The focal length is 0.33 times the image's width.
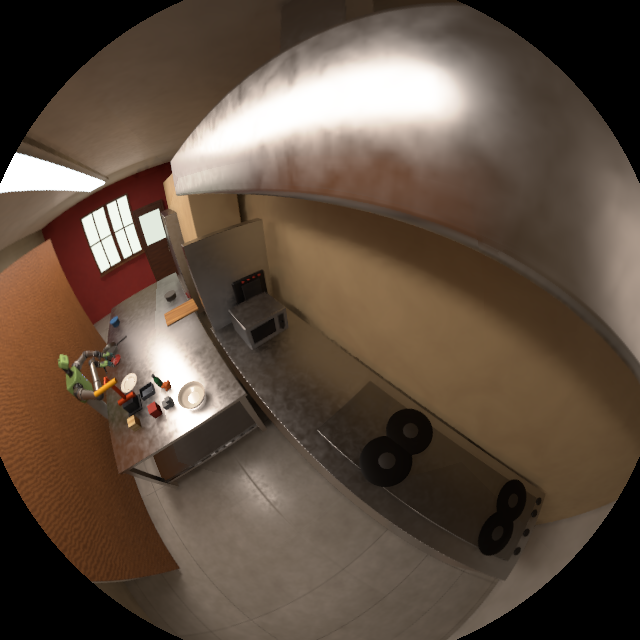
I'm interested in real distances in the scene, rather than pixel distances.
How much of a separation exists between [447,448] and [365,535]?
1244 millimetres

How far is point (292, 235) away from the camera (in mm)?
1667

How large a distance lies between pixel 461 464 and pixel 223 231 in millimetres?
2515

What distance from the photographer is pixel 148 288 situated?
8.941 feet

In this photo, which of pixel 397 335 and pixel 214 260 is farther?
pixel 214 260

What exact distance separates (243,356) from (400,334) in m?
1.285

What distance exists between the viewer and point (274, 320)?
1794 mm

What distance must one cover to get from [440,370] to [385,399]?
45.1 cm

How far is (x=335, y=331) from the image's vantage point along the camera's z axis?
1.882 m

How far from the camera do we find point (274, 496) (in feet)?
4.980

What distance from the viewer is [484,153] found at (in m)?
0.094

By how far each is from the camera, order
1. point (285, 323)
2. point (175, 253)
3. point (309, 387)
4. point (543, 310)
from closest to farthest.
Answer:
point (543, 310)
point (309, 387)
point (285, 323)
point (175, 253)

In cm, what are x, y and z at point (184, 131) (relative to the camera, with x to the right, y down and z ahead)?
(-170.9, -237.7, 146.1)

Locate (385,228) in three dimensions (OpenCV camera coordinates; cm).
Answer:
(35.6, -49.7, 102.7)

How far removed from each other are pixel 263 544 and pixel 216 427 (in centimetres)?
134.1

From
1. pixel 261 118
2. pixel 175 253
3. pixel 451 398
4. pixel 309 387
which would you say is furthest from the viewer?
pixel 175 253

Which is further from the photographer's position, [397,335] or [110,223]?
[110,223]

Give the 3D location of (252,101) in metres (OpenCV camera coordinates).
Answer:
(-0.126, -0.408, 0.222)

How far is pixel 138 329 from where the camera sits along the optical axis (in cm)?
198.7

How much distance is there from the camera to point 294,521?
132.5cm

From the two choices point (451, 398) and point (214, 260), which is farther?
point (214, 260)

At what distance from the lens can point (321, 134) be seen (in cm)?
19.4

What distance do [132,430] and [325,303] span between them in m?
2.079
